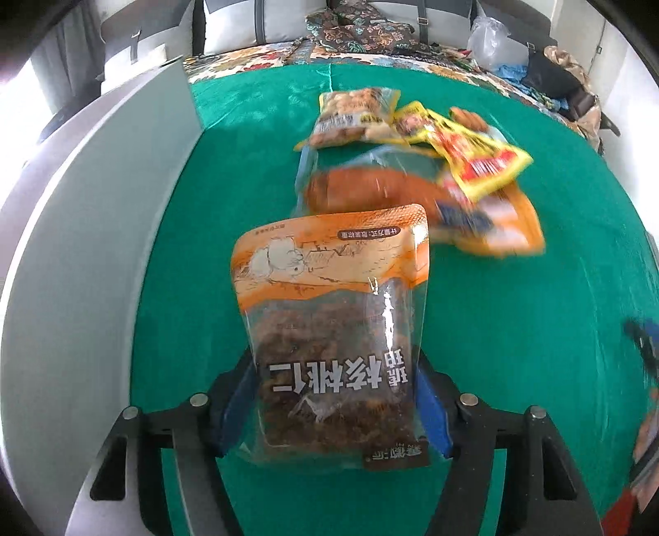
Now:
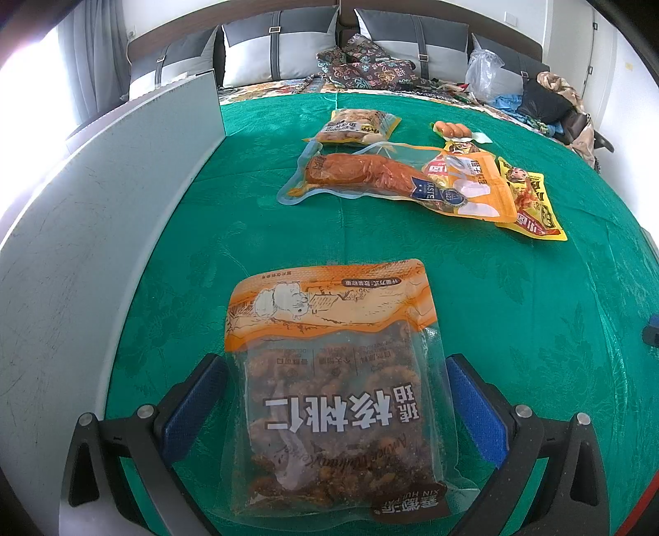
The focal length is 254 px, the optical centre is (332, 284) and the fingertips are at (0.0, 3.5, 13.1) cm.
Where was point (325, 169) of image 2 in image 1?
[332, 194]
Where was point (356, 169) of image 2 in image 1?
[369, 194]
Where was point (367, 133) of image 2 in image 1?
[369, 126]
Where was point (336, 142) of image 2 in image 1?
[334, 145]
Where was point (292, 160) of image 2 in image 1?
[282, 171]
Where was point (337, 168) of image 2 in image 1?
[346, 191]
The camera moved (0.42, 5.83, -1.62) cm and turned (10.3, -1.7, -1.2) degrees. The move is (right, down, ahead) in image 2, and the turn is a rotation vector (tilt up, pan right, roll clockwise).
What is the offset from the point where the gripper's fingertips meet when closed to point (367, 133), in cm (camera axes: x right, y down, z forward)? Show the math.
In image 1: (369, 126)
Lens distortion: too large to triangulate
Depth by eye: about 21.5 cm
Right of the camera: about 3.4 cm
Down from the camera: about -14.7 cm
From the fingertips = (right, down, depth) - fingertips = (3.4, -14.7, 21.5) - (0.0, 3.5, 13.1) = (3.4, -18.2, 8.4) cm
Between the fingers? no
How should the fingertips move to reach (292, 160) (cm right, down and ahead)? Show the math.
In image 1: (282, 171)
Lens distortion: small
Without the rotation = (282, 171) rotated by (-10.3, 1.7, 1.2) degrees = (294, 222)
Shift in y = 222 - 160 = 62 px
Pixels from centre = 222 - 284 = -62 px
Depth = (focal length * move down - pixels from centre * move ahead) / shift = (254 * 5.83 - (-62) * (-1.62)) / 62 = (1480.82 - 100.44) / 62 = 1380.38 / 62 = 22.3 cm
Right of the camera: about -3.9 cm
Down from the camera: about -12.0 cm
From the fingertips = (right, down, depth) - fingertips = (-3.9, -12.0, 22.3) - (0.0, 3.5, 13.1) = (-3.9, -15.5, 9.2) cm
Between the fingers? no
